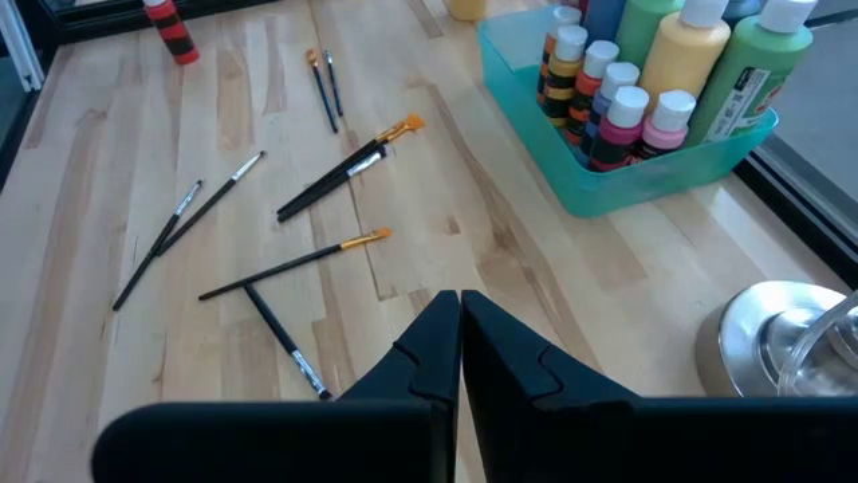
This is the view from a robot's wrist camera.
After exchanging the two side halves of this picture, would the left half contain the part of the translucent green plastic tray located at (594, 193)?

yes

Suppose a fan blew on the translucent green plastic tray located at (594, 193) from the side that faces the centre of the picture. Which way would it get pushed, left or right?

right

